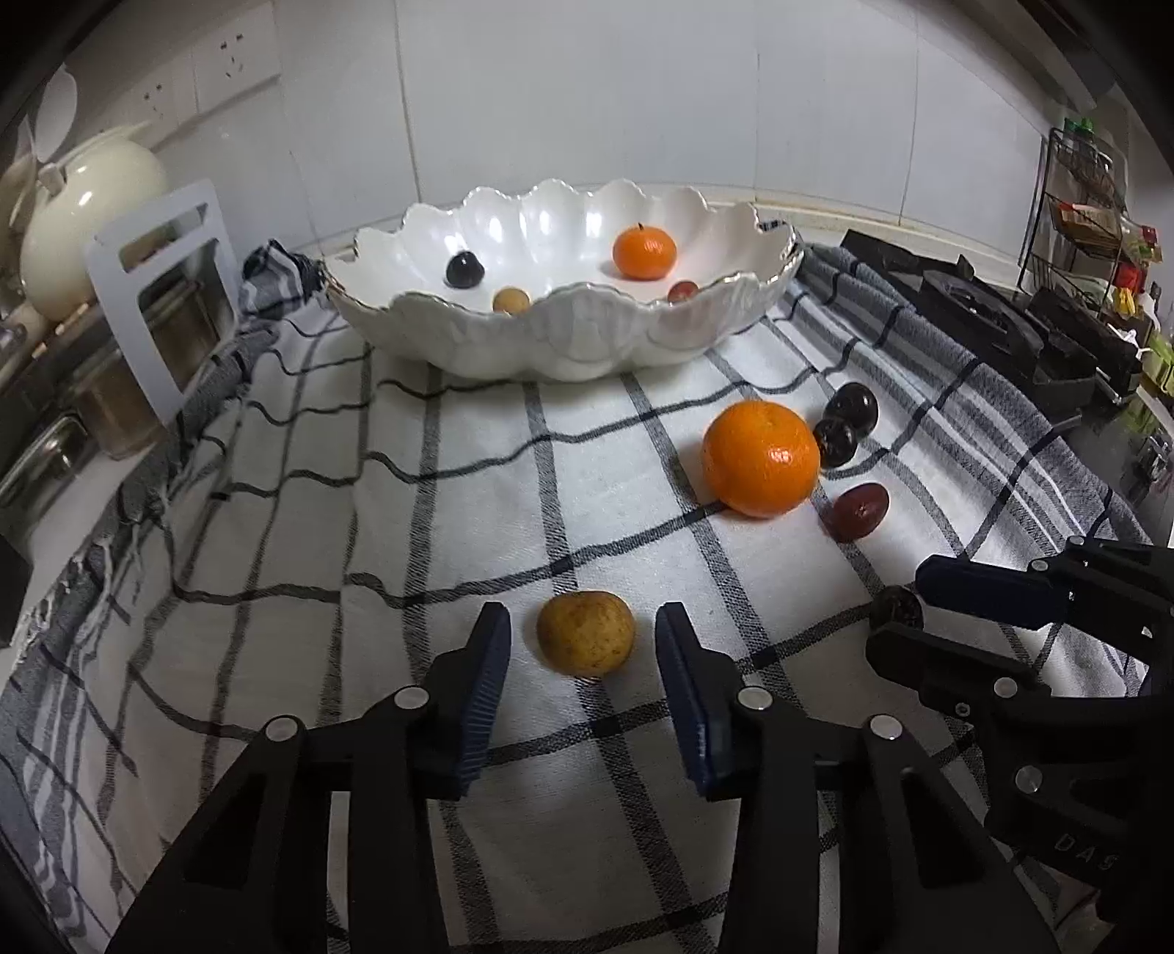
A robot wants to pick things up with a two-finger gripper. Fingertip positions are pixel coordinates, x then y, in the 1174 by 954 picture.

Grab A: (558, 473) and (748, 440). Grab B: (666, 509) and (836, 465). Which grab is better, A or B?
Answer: B

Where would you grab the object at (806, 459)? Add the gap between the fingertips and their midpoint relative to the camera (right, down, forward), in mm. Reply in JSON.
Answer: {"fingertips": [[676, 463], [831, 494]], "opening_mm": 64, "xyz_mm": [67, -8, 165]}

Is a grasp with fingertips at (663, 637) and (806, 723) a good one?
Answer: No

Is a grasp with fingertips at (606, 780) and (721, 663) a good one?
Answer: No

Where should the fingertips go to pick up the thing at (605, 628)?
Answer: [[505, 646], [669, 634]]

